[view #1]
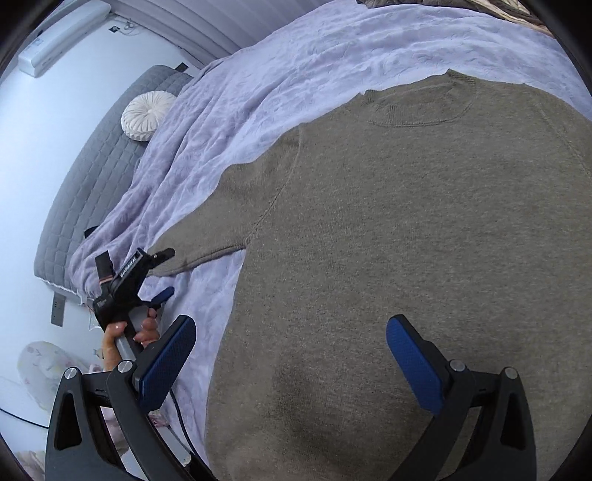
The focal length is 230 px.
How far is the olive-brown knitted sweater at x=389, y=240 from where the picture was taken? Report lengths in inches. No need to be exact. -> Around 6 in
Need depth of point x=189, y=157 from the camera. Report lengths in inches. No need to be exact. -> Around 22 in
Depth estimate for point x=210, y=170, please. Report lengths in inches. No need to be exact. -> Around 18 in
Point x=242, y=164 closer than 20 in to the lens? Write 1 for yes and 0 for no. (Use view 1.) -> 1
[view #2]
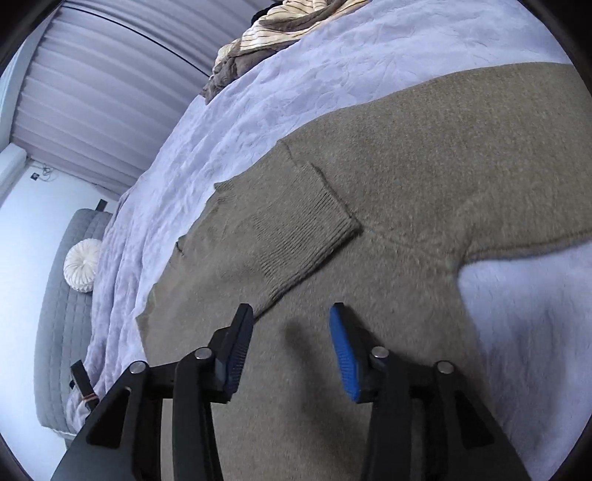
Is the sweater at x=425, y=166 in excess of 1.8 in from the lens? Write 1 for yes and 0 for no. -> 1
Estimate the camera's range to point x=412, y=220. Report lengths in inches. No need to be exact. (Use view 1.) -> Around 6 in
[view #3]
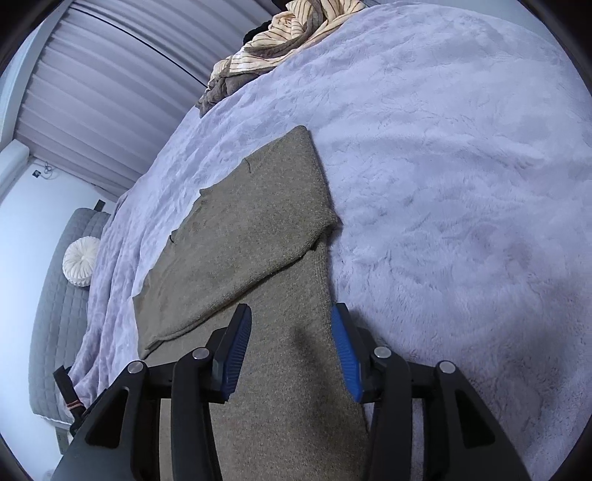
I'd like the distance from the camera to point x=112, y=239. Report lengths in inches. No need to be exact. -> Around 41 in
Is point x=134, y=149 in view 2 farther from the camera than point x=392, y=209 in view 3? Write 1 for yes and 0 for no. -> 1
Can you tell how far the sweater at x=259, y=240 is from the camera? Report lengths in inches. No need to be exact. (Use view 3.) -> Around 8 in
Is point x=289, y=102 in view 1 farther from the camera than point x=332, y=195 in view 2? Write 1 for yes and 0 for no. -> 1
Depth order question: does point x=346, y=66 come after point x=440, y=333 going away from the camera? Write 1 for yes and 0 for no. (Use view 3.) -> 1
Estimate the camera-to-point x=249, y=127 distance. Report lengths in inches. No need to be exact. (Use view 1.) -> Around 16 in
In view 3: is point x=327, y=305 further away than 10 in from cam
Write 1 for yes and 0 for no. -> 0
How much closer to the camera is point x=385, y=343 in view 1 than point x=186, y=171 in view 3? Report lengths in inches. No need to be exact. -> 14 in
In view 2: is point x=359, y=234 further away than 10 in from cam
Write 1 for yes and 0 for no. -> 0
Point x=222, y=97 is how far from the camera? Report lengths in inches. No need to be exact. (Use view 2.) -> Around 17 in
